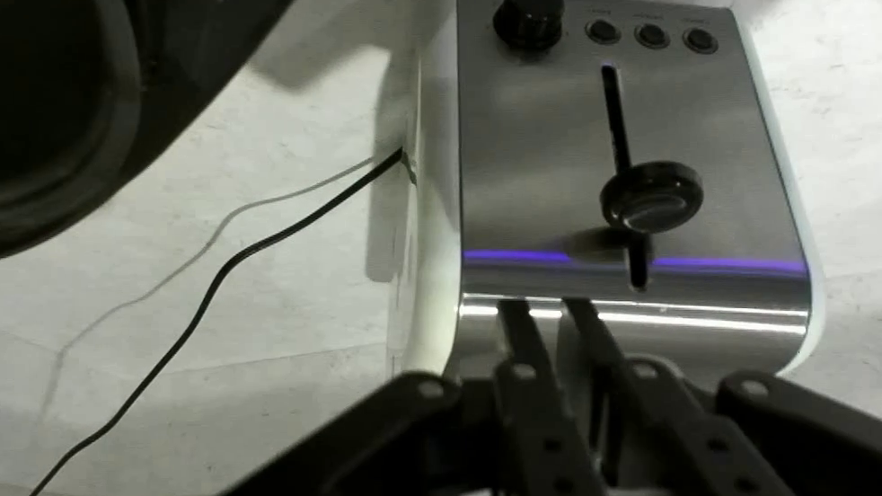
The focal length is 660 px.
the round black lever knob @ (x=654, y=195) how wide roughly 32 mm
